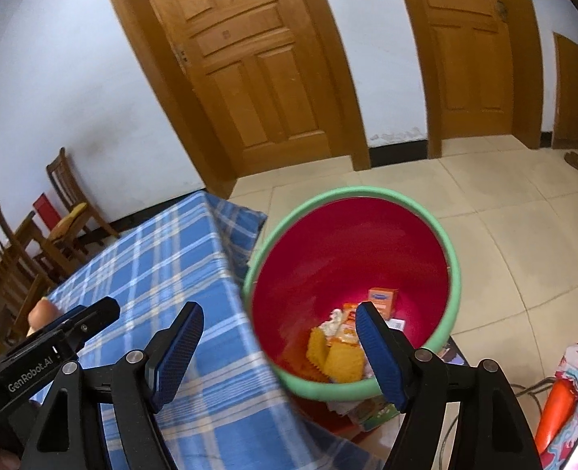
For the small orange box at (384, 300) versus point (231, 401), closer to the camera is point (231, 401).
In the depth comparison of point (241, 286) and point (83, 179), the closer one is point (241, 286).
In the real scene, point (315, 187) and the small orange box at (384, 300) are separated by 1.01 m, point to point.
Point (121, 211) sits 1.65 m from the camera.
